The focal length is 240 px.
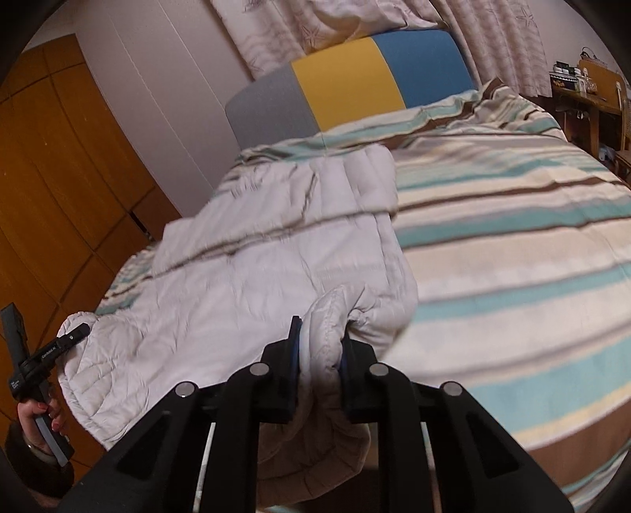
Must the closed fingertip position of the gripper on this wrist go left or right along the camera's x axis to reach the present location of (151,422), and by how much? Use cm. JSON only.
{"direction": "left", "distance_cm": 4.9}

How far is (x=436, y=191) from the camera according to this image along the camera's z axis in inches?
12.48

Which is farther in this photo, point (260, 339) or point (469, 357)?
point (260, 339)

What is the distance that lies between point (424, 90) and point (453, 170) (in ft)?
2.42

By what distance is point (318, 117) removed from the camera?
2.898ft

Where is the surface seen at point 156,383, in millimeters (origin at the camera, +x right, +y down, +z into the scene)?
(-176, 131, 206)

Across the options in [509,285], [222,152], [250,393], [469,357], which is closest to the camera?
[250,393]

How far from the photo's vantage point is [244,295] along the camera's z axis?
0.25 meters

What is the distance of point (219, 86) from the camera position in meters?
1.03

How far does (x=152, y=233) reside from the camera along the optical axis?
1416mm

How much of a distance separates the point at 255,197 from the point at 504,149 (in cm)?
47.0

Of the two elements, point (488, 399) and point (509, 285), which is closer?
point (488, 399)

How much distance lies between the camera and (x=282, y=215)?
1.132ft

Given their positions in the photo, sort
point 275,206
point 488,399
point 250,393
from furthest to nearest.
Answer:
point 275,206 → point 488,399 → point 250,393

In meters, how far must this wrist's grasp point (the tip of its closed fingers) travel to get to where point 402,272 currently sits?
0.12

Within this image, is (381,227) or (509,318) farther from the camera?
(381,227)

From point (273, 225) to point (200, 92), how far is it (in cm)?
134.7

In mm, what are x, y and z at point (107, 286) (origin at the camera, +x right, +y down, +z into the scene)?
(-1194, 123, 1026)

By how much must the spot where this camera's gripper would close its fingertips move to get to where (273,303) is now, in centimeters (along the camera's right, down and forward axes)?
(-4.2, 0.1, 10.6)

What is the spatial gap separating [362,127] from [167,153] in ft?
4.41

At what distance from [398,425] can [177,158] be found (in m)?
1.82

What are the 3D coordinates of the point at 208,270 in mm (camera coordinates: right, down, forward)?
(-161, 7, 345)

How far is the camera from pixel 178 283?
13.83 inches

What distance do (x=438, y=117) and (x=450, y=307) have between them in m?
0.88

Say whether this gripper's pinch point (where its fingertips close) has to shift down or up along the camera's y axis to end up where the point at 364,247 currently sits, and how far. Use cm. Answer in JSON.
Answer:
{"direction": "up", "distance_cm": 5.6}

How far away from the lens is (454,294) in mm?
198

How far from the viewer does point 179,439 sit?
0.04 metres
